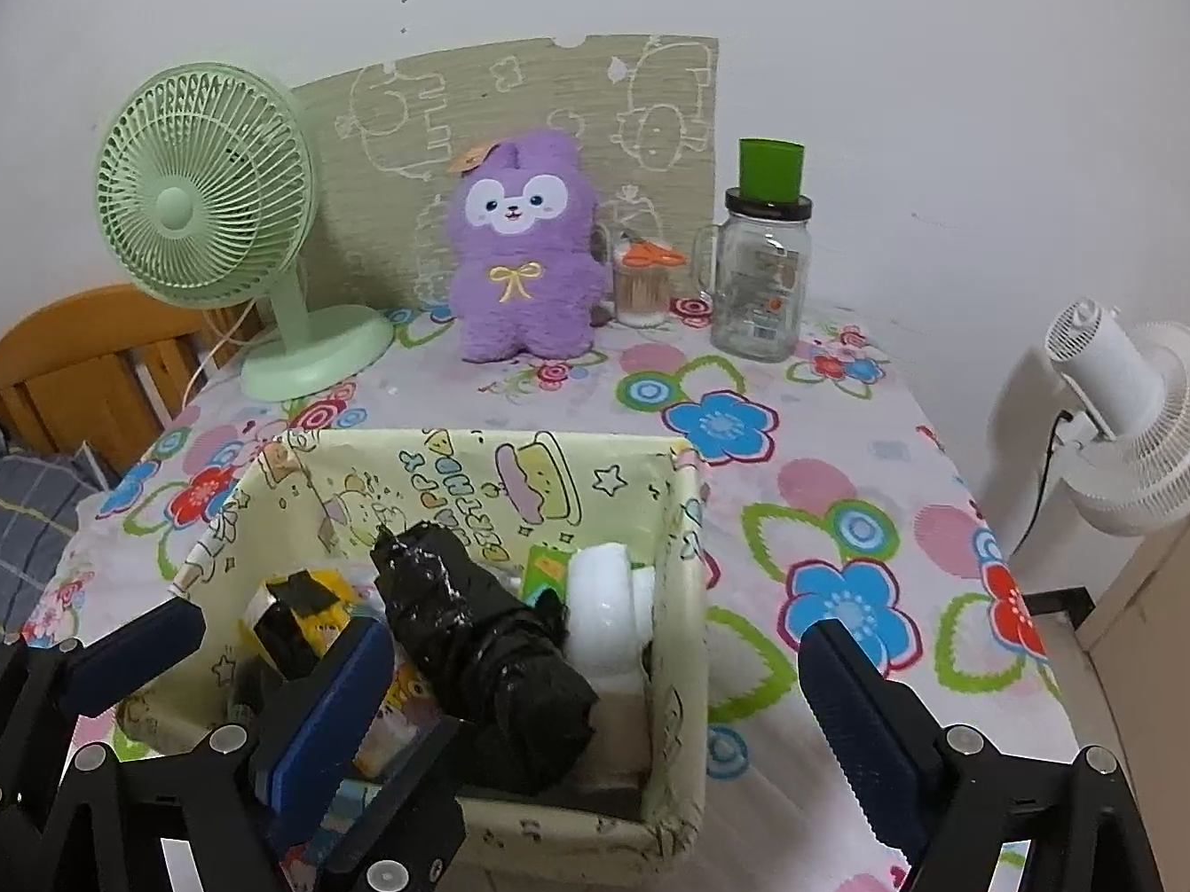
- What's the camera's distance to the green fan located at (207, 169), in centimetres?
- Approximately 27.3 cm
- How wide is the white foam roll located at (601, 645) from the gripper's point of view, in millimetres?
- Approximately 25 mm
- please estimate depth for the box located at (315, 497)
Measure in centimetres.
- Approximately 24.8 cm
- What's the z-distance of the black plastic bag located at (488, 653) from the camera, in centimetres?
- Approximately 16.0 cm
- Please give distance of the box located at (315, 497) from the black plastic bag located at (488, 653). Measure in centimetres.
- Approximately 14.5 cm
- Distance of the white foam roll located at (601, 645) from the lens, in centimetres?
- Approximately 18.6 cm
